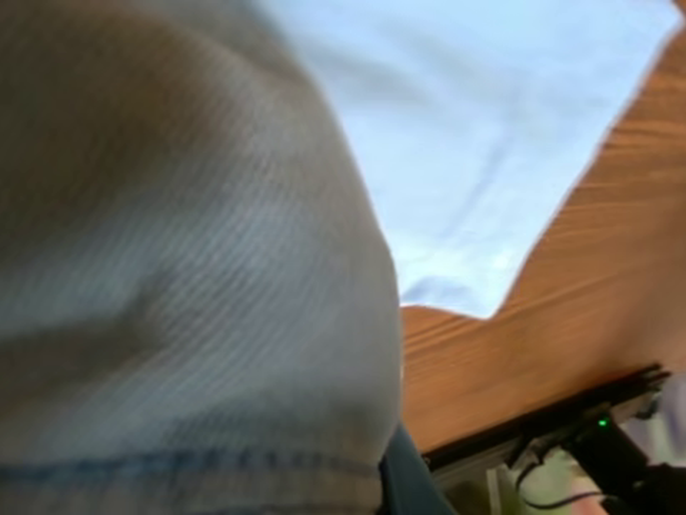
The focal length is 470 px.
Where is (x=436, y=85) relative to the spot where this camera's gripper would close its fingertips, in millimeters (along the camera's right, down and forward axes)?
(40, -106, 97)

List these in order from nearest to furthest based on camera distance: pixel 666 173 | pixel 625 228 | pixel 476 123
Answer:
pixel 476 123 < pixel 666 173 < pixel 625 228

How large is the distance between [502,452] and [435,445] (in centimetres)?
10.5

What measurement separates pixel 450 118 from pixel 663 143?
0.171 m

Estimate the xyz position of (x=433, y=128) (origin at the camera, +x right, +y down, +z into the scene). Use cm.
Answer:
(4.0, -5.8, 20.7)

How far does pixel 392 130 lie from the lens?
198mm

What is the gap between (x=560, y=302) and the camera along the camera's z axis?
1.207 feet

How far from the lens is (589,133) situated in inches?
9.96

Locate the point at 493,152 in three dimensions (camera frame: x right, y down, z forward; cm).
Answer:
(7.5, -5.3, 23.2)

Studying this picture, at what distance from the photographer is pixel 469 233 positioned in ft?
0.867

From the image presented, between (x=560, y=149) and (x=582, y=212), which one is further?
(x=582, y=212)

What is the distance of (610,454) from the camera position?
1.538 feet

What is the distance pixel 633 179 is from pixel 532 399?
0.273m

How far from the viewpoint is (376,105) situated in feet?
0.614

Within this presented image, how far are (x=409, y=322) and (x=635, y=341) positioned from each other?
1.121ft

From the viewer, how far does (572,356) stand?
1.484 feet

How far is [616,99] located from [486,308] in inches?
5.95

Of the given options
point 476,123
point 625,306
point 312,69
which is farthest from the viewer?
point 625,306

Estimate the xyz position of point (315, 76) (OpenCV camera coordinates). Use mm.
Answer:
(-10, -66, 169)

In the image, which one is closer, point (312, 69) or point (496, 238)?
point (312, 69)

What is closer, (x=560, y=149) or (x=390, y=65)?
(x=390, y=65)

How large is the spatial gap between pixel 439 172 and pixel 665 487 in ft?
1.339

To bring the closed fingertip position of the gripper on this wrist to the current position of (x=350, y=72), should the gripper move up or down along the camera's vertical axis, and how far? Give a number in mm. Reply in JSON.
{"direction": "up", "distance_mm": 103}

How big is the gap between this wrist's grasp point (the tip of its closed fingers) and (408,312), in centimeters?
20.0

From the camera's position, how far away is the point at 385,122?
7.63 inches

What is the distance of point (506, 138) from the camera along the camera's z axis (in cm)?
22.9
